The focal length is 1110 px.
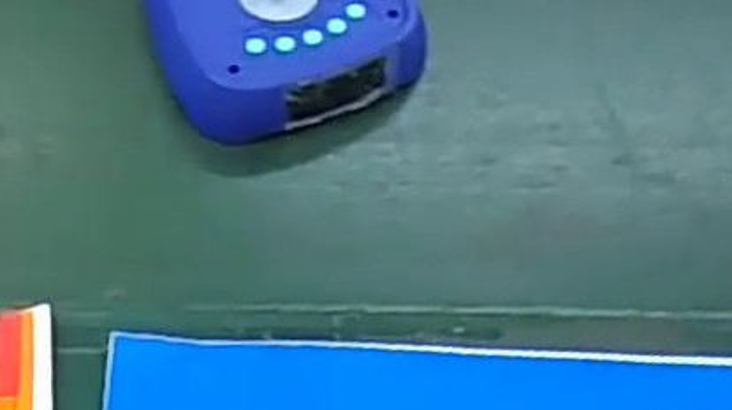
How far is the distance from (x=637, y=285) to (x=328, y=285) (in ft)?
0.59

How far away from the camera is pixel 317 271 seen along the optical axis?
612 millimetres

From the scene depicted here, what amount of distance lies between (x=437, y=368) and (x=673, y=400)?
0.13 m

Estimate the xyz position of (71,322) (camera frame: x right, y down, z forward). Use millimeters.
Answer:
(-158, 63, 581)

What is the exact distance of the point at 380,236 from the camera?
629mm

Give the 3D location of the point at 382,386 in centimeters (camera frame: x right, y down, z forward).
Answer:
(0.9, 9.7, 59.1)

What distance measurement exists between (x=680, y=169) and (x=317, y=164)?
221 millimetres

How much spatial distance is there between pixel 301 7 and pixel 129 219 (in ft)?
0.57

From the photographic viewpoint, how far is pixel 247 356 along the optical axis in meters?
0.59

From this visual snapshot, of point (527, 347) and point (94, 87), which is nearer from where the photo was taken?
point (527, 347)

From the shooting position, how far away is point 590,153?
2.330 feet

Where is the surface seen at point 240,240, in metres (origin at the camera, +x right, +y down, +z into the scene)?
(-0.071, 0.020, 0.621)

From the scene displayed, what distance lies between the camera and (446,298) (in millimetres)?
620

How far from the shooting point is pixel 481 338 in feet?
2.02

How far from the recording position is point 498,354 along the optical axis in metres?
0.61

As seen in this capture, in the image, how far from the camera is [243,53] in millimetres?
667

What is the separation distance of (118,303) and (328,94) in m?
0.18

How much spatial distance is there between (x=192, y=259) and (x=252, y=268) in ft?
0.11

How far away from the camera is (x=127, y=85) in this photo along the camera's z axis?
2.265ft

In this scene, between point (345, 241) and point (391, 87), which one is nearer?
point (345, 241)
